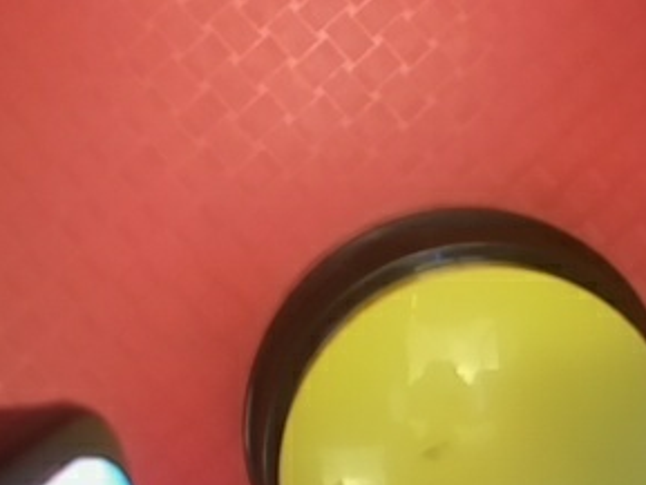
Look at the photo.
(1) camera to the surface at (555, 117) distance pls
Use centimeters.
Solution: 15.3 cm
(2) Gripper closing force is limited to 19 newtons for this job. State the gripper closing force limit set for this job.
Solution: The gripper closing force limit is 19 newtons.
(3) Calculate the distance from the yellow button at pixel (477, 463) to the surface at (14, 32). Use centimeters.
Solution: 12.4 cm
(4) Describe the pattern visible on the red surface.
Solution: a woven, basket-like crosshatch
(5) Quick one: depth of the yellow button at pixel (477, 463) in centimeters?
Solution: 12.3 cm
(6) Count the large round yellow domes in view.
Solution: There is one large round yellow dome.
(7) What distance separates the surface at (432, 5) from the camera in centimeters?
Solution: 15.2 cm
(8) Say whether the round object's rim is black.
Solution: Yes, it is black.
